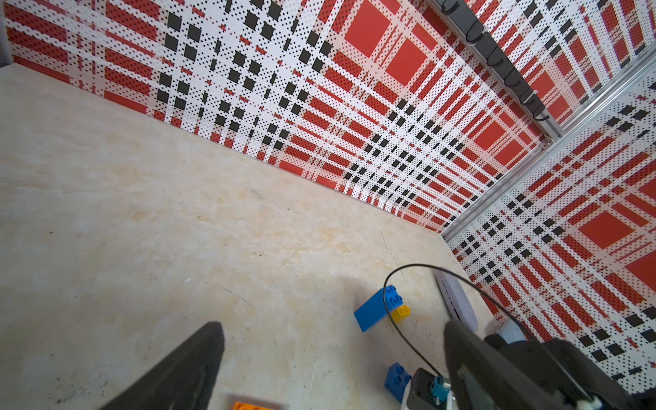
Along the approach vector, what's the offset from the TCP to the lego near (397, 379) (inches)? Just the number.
4.9
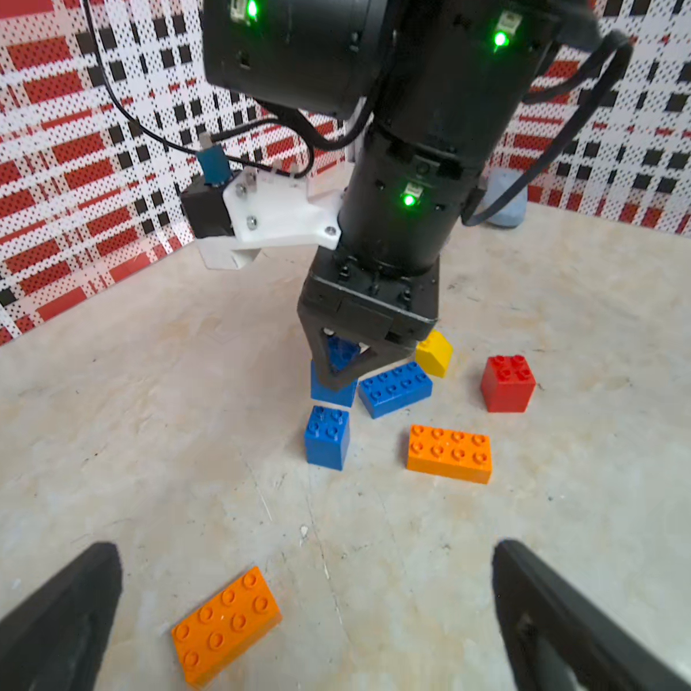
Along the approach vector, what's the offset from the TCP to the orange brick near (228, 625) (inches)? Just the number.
3.2
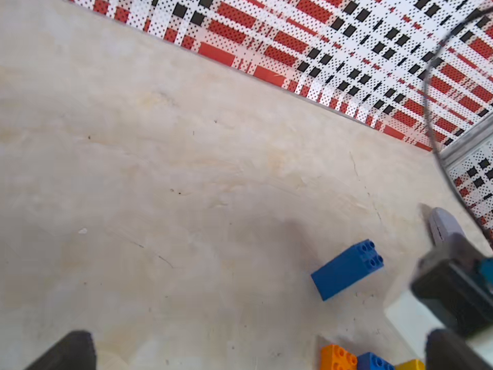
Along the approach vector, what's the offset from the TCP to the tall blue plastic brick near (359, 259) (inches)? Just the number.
8.6
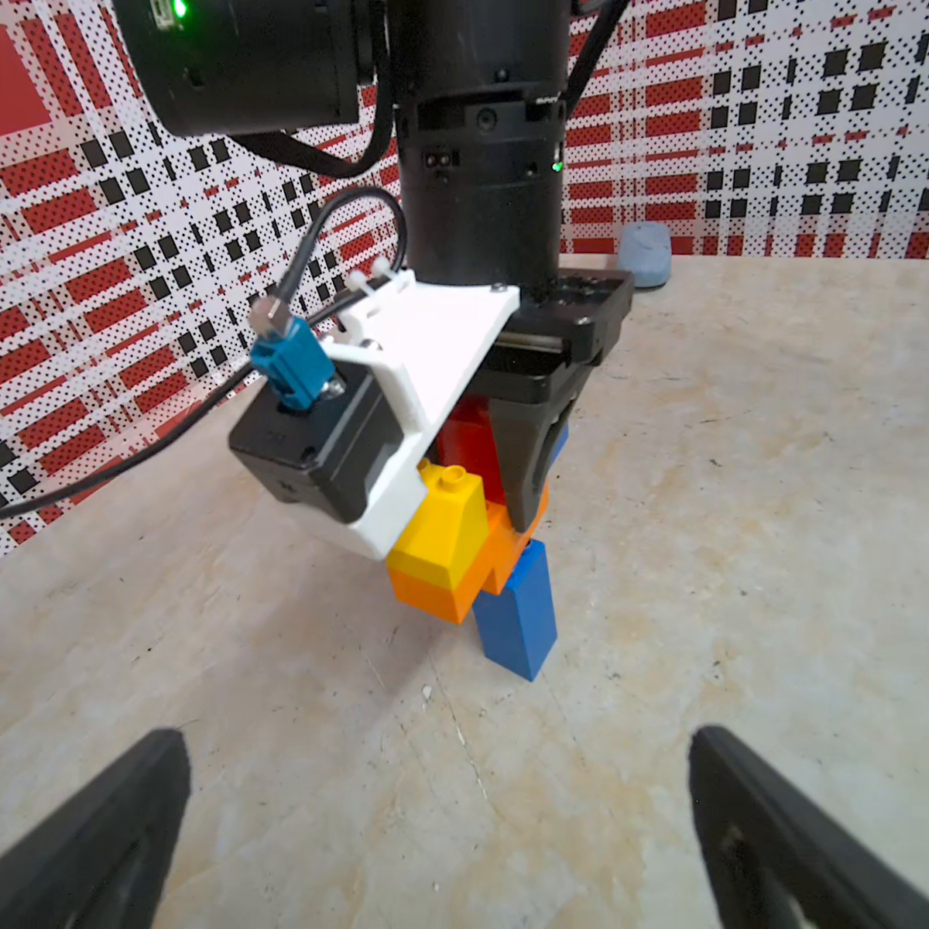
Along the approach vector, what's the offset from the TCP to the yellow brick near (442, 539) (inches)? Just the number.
3.6
